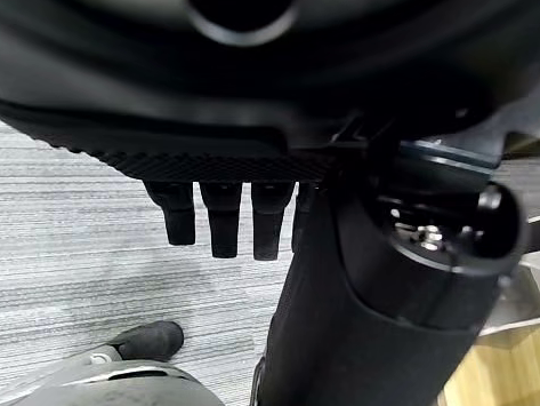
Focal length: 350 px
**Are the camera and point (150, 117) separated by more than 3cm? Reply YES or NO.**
YES.

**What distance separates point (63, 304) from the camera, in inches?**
19.6in.

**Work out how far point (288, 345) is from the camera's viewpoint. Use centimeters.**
7.0cm.

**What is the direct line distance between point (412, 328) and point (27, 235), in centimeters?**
59.7cm.

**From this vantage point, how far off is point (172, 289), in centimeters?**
54.9cm.

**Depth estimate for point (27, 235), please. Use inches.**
19.9in.

